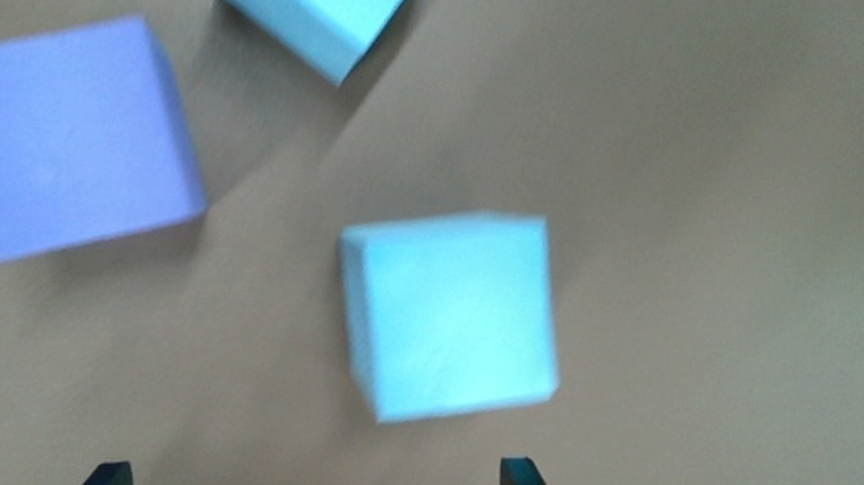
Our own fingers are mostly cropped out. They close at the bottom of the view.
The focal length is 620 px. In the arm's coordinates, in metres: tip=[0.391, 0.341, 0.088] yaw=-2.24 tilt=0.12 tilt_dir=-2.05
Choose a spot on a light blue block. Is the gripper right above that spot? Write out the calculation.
Light blue block: at (445, 293)
Spot straight below the gripper: (303, 368)
Gap right in the image ≈ 0.045 m
Gap up in the image ≈ 0.040 m
Image right, in the arm's axes = (cos(yaw), sin(yaw)) = (cos(-2.24), sin(-2.24)) = (-0.620, -0.784)
Image up, in the arm's axes = (-sin(yaw), cos(yaw)) = (0.784, -0.620)
Move = gap right · image right + gap up · image up = 0.045 · (-0.620, -0.784) + 0.040 · (0.784, -0.620) = (0.003, -0.060) m
Goal = tip + move = (0.391, 0.341) + (0.003, -0.060) = (0.394, 0.281) m
Length of the move = √(0.003² + (-0.060)²) = 0.060 m
Lined up (within 0.02 m)? 0.060 ≥ 0.02, so no
